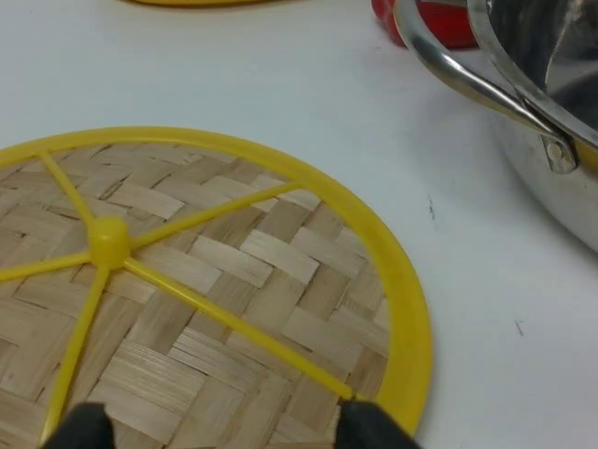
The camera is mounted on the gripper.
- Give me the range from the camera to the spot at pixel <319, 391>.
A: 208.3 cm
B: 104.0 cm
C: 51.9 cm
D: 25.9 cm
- D
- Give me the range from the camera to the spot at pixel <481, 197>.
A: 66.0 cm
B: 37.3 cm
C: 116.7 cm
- B
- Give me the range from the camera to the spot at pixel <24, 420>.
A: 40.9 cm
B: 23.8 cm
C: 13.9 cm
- B
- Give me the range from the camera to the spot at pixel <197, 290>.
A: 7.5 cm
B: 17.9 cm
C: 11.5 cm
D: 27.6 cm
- D
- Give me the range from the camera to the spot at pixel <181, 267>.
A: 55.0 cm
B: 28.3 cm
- B
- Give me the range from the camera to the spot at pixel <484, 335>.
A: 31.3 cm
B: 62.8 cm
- A
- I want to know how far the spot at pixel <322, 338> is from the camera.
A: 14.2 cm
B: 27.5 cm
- B
